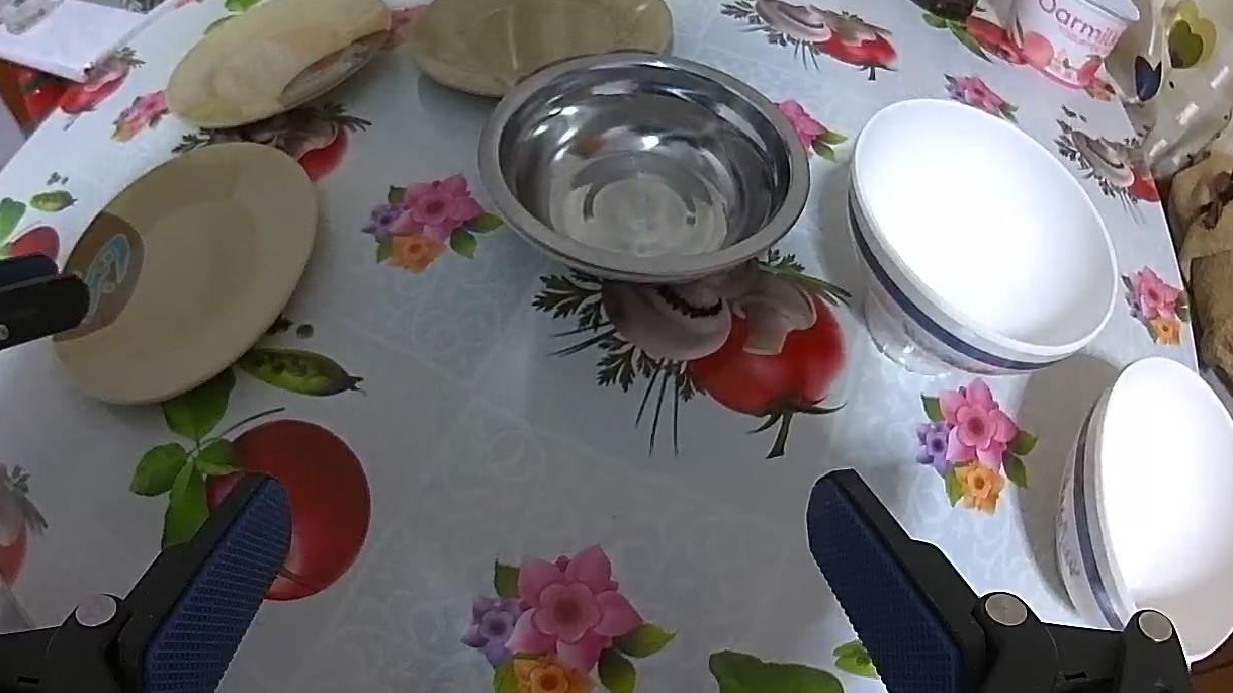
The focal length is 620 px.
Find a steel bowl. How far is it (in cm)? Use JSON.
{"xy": [639, 167], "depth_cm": 27.8}
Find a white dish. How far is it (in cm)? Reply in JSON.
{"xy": [1028, 299], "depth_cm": 18.7}
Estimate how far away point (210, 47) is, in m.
0.347
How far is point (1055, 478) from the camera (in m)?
0.180
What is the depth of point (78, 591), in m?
0.172
